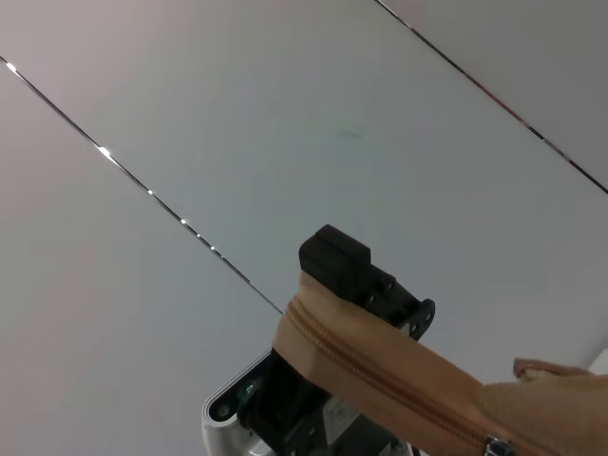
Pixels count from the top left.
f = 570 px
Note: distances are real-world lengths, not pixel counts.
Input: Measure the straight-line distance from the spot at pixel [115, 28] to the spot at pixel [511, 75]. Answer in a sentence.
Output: In the real scene, the spot at pixel [115, 28] and the spot at pixel [511, 75] are separated by 0.537 meters, point to point.
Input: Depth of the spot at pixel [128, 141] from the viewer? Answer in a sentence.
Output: The spot at pixel [128, 141] appears at a camera distance of 0.772 meters.
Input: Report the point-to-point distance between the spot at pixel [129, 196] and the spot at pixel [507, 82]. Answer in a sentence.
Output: The distance from the spot at pixel [129, 196] to the spot at pixel [507, 82] is 0.524 meters.
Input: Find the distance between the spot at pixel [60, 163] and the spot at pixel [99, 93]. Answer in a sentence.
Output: The direct distance between the spot at pixel [60, 163] and the spot at pixel [99, 93] works out to 0.108 meters.
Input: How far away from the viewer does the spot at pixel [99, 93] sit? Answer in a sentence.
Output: The depth of the spot at pixel [99, 93] is 0.780 meters.
